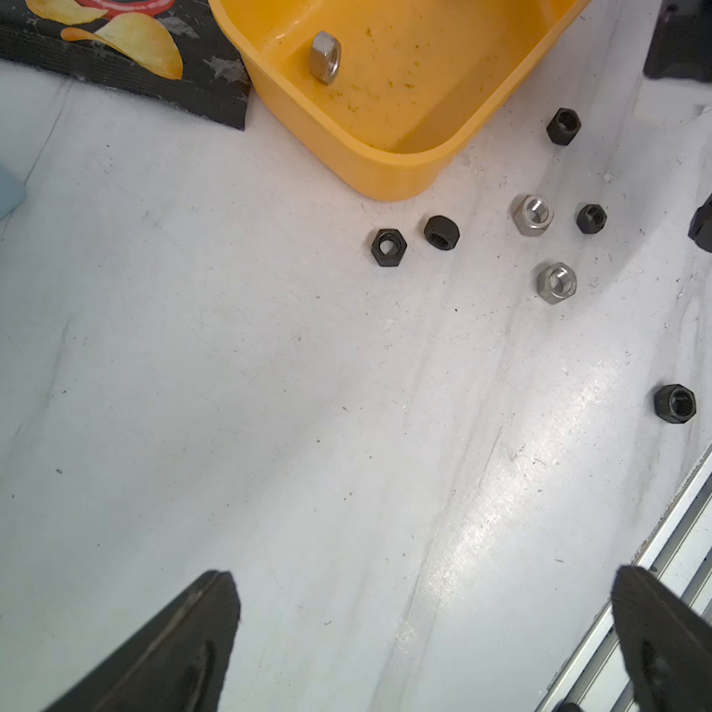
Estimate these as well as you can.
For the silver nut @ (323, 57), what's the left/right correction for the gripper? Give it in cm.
Left by 5.3 cm.
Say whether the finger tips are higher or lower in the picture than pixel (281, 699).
Higher.
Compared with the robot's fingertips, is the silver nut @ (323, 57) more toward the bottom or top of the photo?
Top.
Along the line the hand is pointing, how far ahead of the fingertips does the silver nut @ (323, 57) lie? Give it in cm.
24.2 cm.
